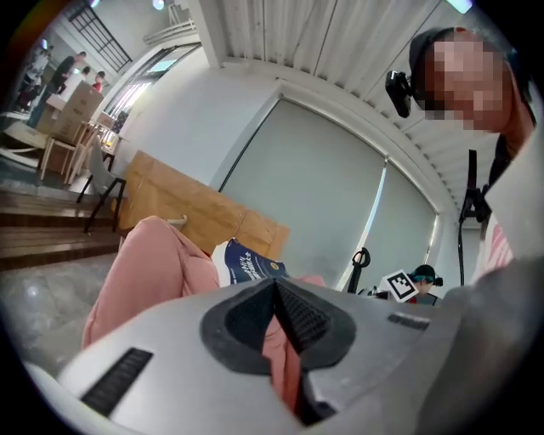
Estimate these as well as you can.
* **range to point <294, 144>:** 133.9 centimetres
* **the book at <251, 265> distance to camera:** 33.9 centimetres
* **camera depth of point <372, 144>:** 134.4 centimetres
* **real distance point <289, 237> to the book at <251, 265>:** 97.7 centimetres
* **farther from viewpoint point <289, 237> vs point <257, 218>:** Point <289, 237>
